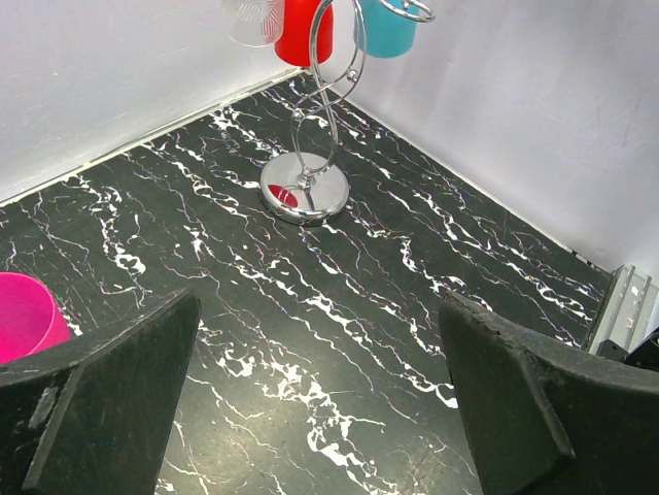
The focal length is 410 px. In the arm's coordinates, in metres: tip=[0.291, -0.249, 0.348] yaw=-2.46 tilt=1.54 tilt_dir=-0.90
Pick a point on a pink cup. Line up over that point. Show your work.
Pink cup: pixel (33, 325)
Where the gripper would land: (250, 469)
Offset right in the image: about -0.207 m
Offset up in the image: about 0.087 m
Image right, in the arm's axes = (cos(yaw), sin(yaw)) = (cos(-2.46), sin(-2.46)) = (-0.777, -0.630)
Image up, in the arm's axes = (-sin(yaw), cos(yaw)) = (0.630, -0.777)
Move = offset right * image right + offset up * image up = -0.207 * (-0.777, -0.630) + 0.087 * (0.630, -0.777) = (0.216, 0.063) m
New position = tip + move = (0.291, -0.249) + (0.216, 0.063) = (0.507, -0.186) m
Distance to move = sqrt(0.216^2 + 0.063^2) = 0.225 m
Already lined up (within 0.02 m)? 0.225 >= 0.02, so no
